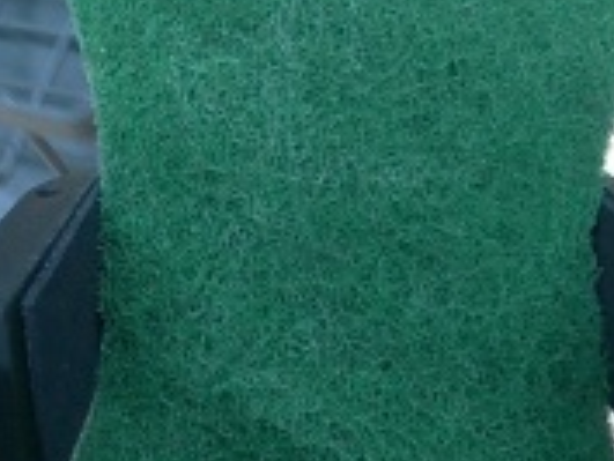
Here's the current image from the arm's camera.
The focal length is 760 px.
What depth would a depth sensor at the camera report for the surface at 88,452?
=> Roughly 8.5 centimeters.
How far does the surface at 407,275 sit from the surface at 327,67?
=> Roughly 2.4 centimeters.
Estimate depth: the surface at 407,275.
=> Roughly 8.3 centimeters.
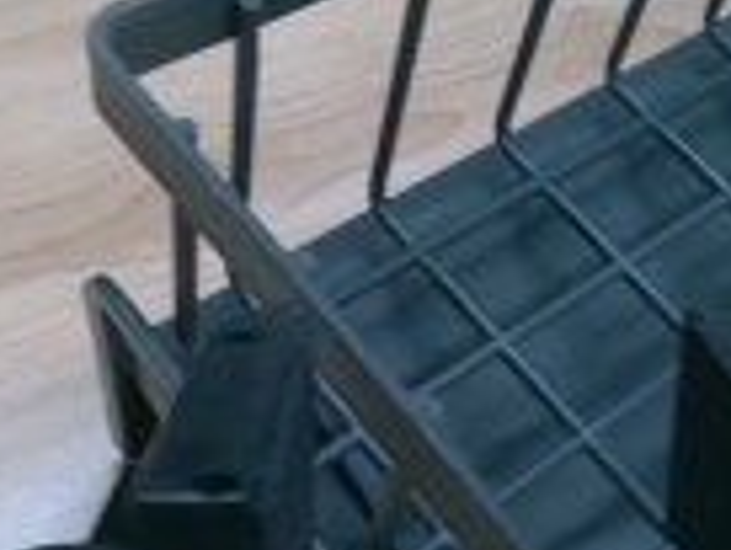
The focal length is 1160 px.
What depth would a depth sensor at the camera report for the surface at 589,488?
=> Roughly 18.8 centimeters.
How far does the surface at 514,456 sit from the surface at 706,66?
=> Roughly 10.3 centimeters.
Estimate depth: the surface at 370,88.
=> Roughly 26.5 centimeters.
